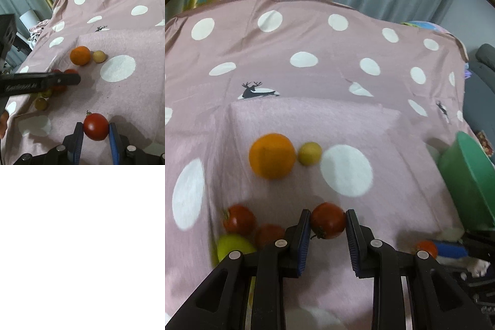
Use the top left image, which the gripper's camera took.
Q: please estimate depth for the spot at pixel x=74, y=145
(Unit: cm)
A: 7.9 cm.
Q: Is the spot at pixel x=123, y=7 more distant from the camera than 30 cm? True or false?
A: True.
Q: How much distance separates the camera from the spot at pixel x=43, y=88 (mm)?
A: 128 mm.
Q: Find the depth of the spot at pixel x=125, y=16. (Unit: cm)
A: 36.9 cm.
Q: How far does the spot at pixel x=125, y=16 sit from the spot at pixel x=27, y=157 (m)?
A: 0.473 m.
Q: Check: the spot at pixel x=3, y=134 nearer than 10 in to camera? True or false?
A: True.
